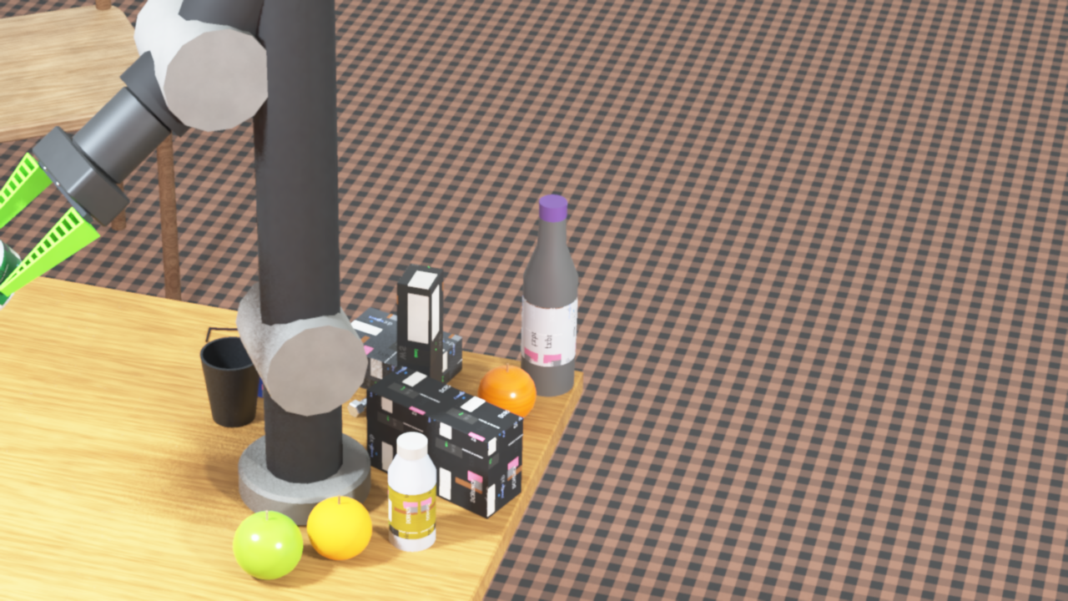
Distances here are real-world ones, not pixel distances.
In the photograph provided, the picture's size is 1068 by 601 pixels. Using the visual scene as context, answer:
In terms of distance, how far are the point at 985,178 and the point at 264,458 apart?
276.0 centimetres

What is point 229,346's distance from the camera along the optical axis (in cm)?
274.5

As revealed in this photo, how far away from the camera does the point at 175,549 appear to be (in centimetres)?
255.2

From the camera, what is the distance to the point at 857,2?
18.976ft

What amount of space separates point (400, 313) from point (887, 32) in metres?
3.194

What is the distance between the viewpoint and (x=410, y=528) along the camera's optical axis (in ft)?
8.346

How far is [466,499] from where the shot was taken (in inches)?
102.89

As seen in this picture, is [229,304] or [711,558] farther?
[229,304]

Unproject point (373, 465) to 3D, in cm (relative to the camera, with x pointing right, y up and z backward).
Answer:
(-17.0, -17.4, -267.9)

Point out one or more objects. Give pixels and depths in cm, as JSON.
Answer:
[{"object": "box", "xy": [420, 320], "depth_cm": 265.9}, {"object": "cup", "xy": [230, 381], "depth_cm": 269.6}]

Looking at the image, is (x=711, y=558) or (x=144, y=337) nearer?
(x=144, y=337)

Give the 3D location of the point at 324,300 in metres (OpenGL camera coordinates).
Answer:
(-0.205, 0.000, -2.492)

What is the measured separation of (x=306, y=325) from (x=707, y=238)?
2443mm

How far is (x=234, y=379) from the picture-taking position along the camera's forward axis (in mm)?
2695

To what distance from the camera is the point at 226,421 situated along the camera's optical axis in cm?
273.2

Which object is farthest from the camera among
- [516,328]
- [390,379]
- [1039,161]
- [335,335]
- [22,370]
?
[1039,161]

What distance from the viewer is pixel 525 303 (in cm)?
276.0

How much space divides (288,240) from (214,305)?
219.0 cm
